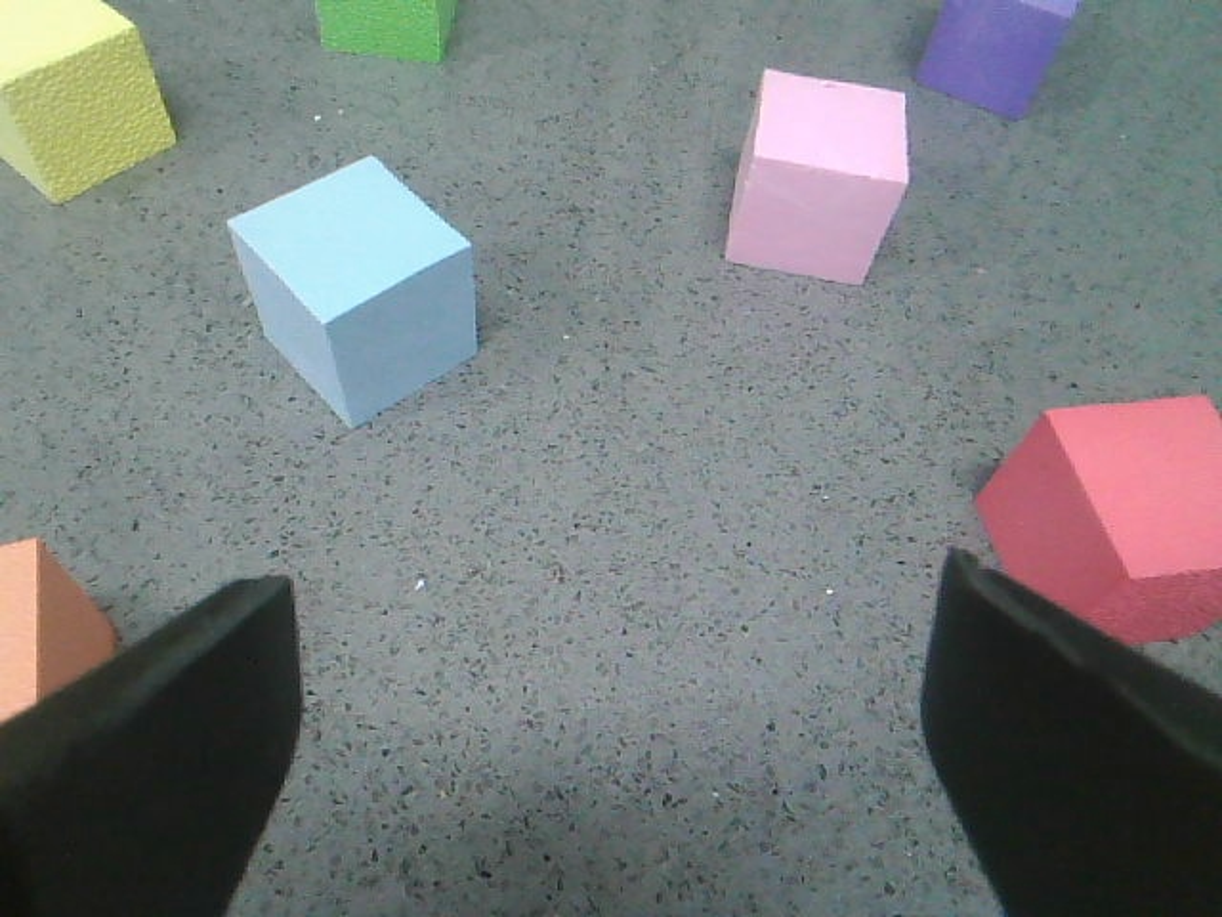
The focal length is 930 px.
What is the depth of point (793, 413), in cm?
37.4
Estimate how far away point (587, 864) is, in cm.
27.2
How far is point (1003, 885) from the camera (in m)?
0.088
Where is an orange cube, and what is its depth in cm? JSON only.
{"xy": [41, 627], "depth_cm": 24.0}
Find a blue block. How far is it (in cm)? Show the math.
Location: (356, 289)
Edges: (318, 180), (414, 392)
Size in the image = √((414 − 318)² + (392 − 180)²) = 233 px
Physical size ≈ 8.4 cm
Distance from the camera = focal length × physical size / size in the image = 930 × 8.4 / 233 = 33.5 cm
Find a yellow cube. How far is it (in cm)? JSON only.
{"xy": [73, 94], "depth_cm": 38.1}
